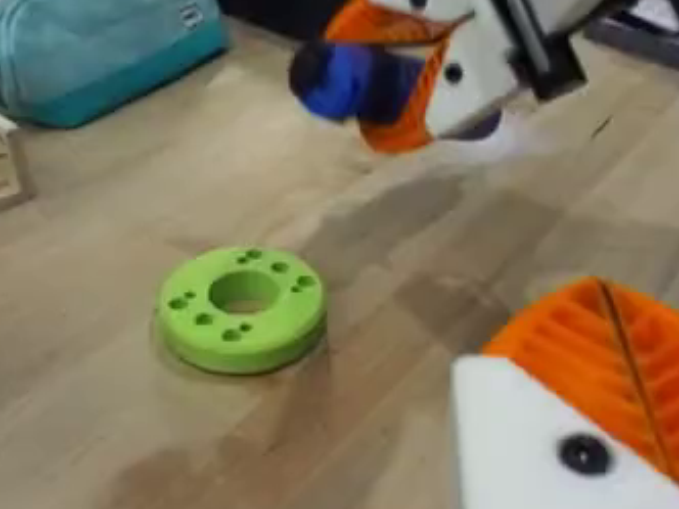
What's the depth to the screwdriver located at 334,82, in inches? 14
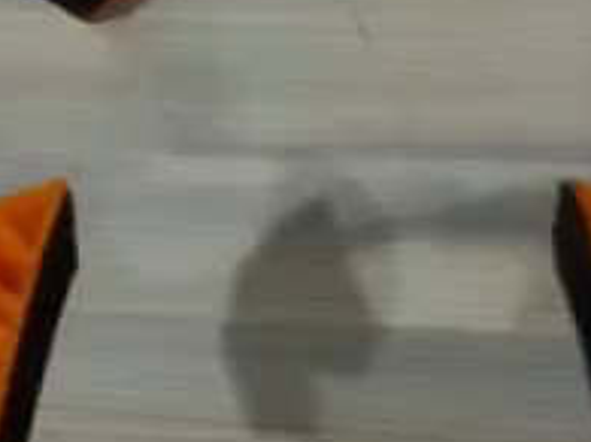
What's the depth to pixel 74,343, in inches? 15
